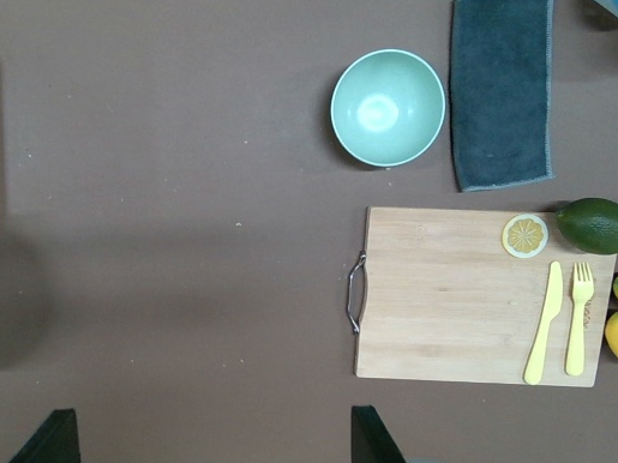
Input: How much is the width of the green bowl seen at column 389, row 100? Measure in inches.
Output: 5.1 inches.
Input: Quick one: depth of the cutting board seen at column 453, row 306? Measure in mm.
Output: 624 millimetres.
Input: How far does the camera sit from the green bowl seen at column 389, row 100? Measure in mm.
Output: 572 millimetres.
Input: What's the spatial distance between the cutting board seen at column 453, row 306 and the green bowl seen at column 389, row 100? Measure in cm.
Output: 28.6 centimetres.
